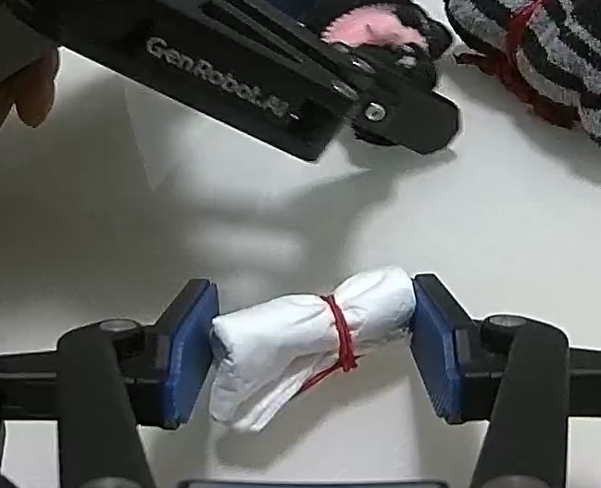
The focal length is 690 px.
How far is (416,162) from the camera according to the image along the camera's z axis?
0.686ft

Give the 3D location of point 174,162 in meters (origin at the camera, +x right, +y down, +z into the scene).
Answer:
(-0.040, -0.026, 0.218)

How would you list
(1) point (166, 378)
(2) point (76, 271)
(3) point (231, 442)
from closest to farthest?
1. (1) point (166, 378)
2. (3) point (231, 442)
3. (2) point (76, 271)

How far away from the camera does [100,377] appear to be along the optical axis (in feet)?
0.28

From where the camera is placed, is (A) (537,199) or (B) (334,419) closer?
(B) (334,419)

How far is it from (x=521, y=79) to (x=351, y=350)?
127mm

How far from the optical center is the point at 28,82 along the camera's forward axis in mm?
173

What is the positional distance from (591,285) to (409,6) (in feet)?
0.35

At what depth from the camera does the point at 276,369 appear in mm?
125

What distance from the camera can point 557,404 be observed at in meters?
0.08

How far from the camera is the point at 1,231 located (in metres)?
0.20

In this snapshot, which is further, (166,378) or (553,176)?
(553,176)

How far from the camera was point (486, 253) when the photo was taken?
0.597 ft

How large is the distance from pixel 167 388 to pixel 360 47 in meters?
0.14

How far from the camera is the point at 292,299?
12.8 centimetres

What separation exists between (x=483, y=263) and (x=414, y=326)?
5.7cm

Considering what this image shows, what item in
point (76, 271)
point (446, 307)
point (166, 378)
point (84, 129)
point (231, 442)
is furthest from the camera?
point (84, 129)

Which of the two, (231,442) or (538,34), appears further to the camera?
(538,34)

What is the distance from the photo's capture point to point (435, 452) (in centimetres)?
14.5

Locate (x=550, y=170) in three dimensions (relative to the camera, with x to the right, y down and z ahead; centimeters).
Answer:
(7.7, -2.1, 20.2)

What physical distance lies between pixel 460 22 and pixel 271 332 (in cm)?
14.7

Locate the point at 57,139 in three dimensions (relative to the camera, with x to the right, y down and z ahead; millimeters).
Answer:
(-86, -35, 232)

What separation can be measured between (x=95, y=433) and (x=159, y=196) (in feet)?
0.46
